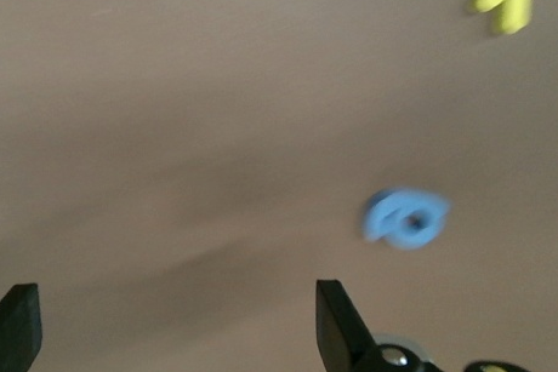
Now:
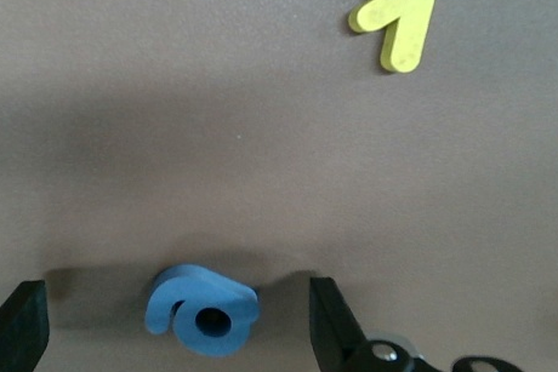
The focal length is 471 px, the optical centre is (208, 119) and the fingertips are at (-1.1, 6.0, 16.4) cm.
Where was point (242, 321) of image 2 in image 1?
[437, 215]
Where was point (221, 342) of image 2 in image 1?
[425, 231]
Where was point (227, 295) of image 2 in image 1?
[424, 199]
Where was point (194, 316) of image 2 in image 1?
[402, 220]
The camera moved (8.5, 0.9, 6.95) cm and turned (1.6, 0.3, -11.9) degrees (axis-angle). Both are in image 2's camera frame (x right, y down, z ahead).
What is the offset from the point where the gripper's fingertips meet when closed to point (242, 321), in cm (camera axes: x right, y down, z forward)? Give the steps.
In image 1: (437, 215)
Lens distortion: small
Without the rotation = (437, 215) rotated by (-1.6, -0.3, 11.9) degrees = (409, 274)
Shift in x = 409 - 242 = 167 px
Pixels from centre = 409 - 208 = 201 px
Depth = (focal length · move right - pixels from centre · move ahead) / shift = (471 · 8.5 - 201 · 6.95) / 167 = (4003.5 - 1396.95) / 167 = 2606.55 / 167 = 15.6 cm
Right of the camera = (x - centre x) · depth / focal length = (242 - 208) · 15.6 / 471 = 1.1 cm
Down from the camera = (y - centre y) · depth / focal length = (321 - 119) · 15.6 / 471 = 6.7 cm
From the fingertips = (right, down, depth) - fingertips = (1.1, 6.7, 15.6) - (-1.1, 6.0, 16.4) = (2.2, 0.7, -0.8) cm
Would closing now pinch that exact spot? maybe
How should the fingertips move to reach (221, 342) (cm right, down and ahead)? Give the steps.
In image 1: (425, 231)
Lens distortion: small
Without the rotation = (425, 231) rotated by (-1.6, -0.3, 11.9) degrees = (395, 287)
Shift in x = 395 - 221 = 174 px
Pixels from centre = 395 - 208 = 187 px
Depth = (focal length · move right - pixels from centre · move ahead) / shift = (471 · 8.5 - 187 · 6.95) / 174 = (4003.5 - 1299.65) / 174 = 2703.85 / 174 = 15.5 cm
Right of the camera = (x - centre x) · depth / focal length = (221 - 208) · 15.5 / 471 = 0.4 cm
Down from the camera = (y - centre y) · depth / focal length = (342 - 119) · 15.5 / 471 = 7.3 cm
From the fingertips = (right, down, depth) - fingertips = (0.4, 7.3, 15.5) - (-1.1, 6.0, 16.4) = (1.5, 1.3, -0.9) cm
Would closing now pinch that exact spot? maybe
